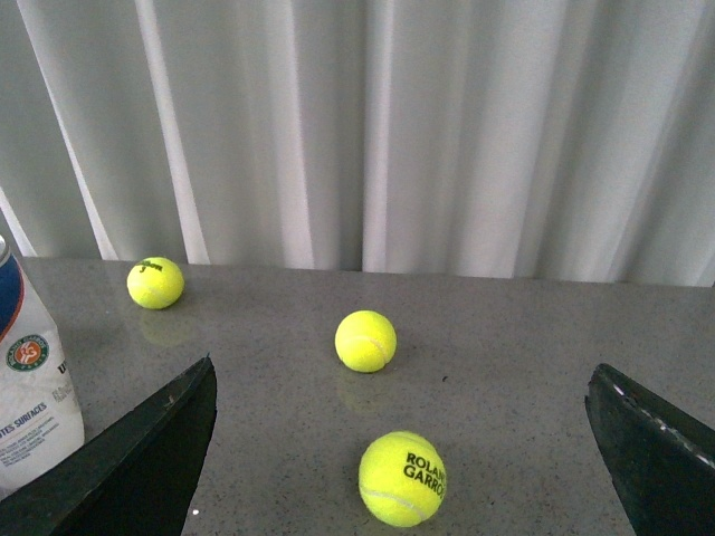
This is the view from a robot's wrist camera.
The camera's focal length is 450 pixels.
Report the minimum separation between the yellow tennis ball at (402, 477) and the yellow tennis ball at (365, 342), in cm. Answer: 12
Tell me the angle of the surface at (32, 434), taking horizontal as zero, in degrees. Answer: 87
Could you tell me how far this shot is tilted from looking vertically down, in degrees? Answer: 61
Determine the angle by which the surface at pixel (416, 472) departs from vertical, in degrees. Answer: 58
